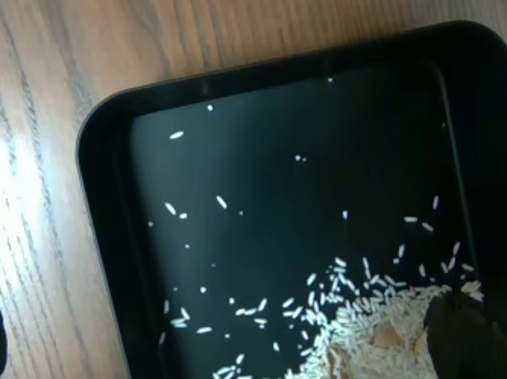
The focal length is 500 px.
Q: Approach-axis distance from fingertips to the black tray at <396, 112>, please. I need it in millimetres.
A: 155
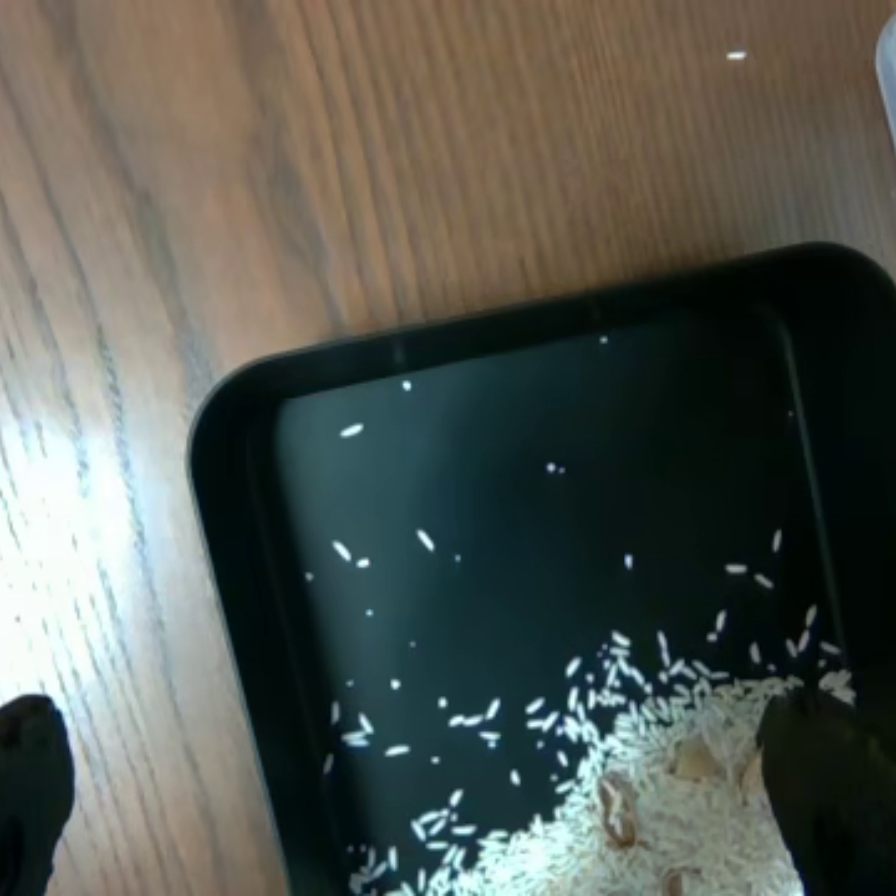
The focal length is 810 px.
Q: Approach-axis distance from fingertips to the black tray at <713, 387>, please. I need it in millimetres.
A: 155
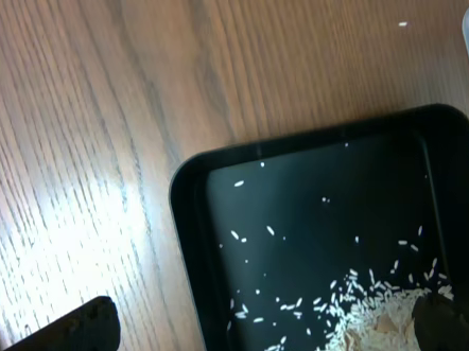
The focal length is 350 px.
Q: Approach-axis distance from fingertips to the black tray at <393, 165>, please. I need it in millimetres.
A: 155
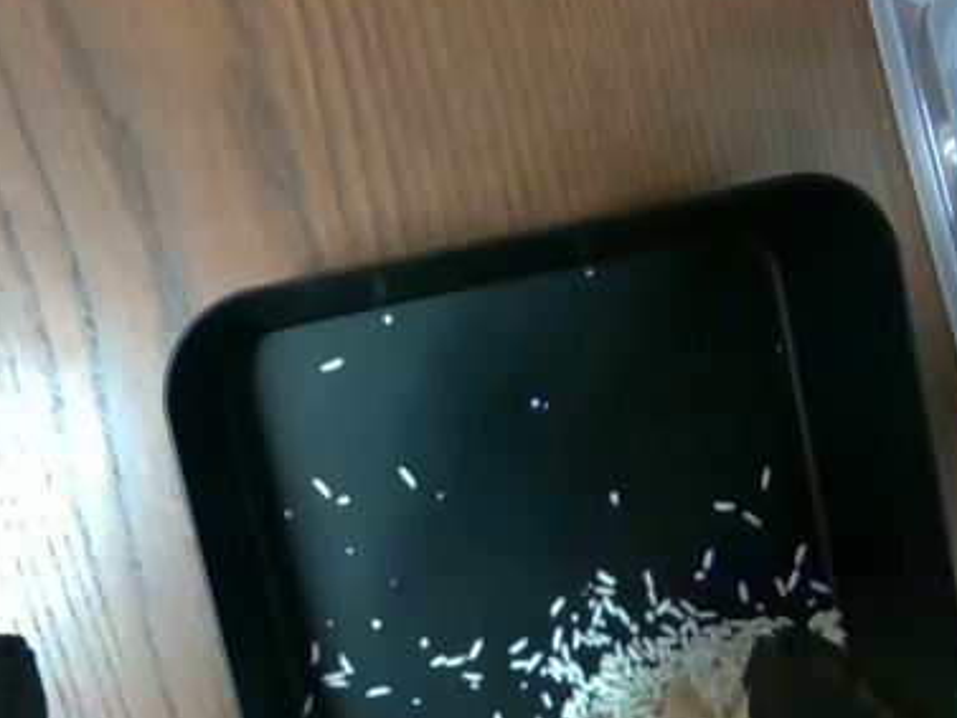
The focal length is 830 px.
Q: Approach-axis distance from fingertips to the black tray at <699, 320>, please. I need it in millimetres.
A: 158
